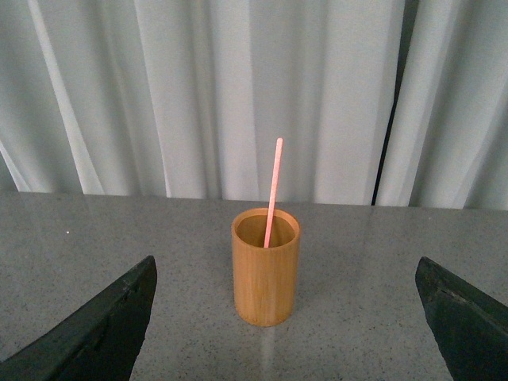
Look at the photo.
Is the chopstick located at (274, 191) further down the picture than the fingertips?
no
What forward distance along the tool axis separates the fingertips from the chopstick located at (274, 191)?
10.6 inches
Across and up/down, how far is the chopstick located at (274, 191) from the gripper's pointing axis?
right: 0.6 inches / down: 4.9 inches
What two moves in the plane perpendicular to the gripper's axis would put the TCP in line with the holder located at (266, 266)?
right: 0.2 inches / down: 6.8 inches
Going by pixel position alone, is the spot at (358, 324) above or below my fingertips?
below
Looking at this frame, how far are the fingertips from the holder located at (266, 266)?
10.0 inches
